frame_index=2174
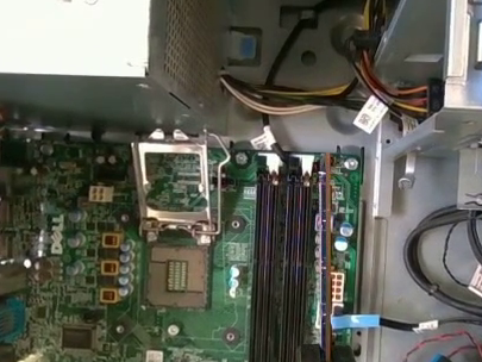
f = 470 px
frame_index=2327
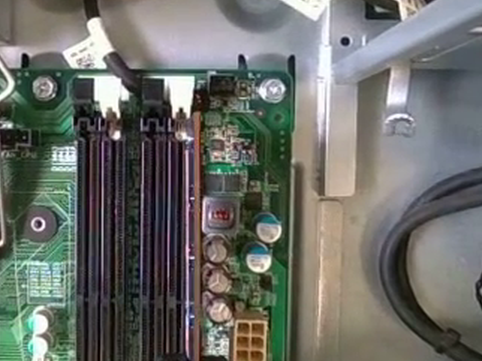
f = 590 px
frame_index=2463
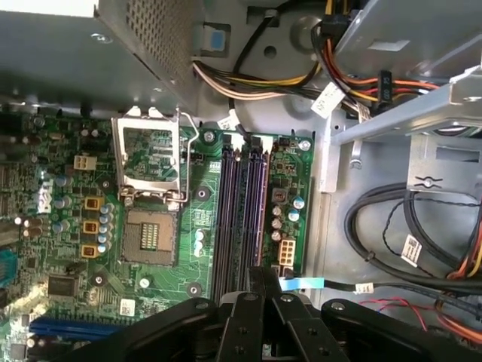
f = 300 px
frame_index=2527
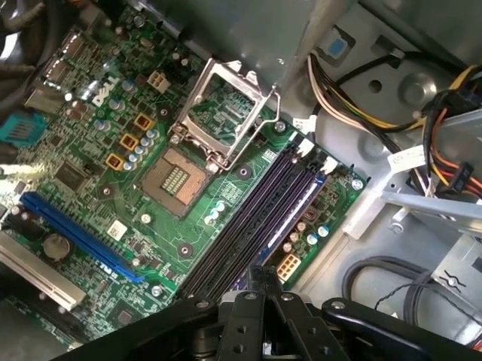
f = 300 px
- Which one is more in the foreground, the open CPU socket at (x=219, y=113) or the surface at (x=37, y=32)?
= surface at (x=37, y=32)
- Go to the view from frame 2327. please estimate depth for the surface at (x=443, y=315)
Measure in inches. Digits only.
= 8.4
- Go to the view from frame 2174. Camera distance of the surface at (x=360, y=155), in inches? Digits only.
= 12.2
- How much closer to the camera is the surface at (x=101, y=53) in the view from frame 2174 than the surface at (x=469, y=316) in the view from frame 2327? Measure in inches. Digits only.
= 1.3
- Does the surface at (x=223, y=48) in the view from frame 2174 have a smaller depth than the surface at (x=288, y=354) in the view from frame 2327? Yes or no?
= No
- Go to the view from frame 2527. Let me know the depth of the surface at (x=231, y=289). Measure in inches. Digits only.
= 8.7
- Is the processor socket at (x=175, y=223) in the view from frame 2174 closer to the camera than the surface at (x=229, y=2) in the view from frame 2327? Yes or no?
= No
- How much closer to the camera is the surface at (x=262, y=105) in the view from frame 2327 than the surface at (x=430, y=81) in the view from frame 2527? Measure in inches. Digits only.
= 1.5
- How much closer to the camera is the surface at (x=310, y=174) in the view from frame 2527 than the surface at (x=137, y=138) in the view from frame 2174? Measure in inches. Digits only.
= 4.3
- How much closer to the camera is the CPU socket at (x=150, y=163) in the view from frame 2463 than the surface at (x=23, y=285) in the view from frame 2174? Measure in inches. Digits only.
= 4.0
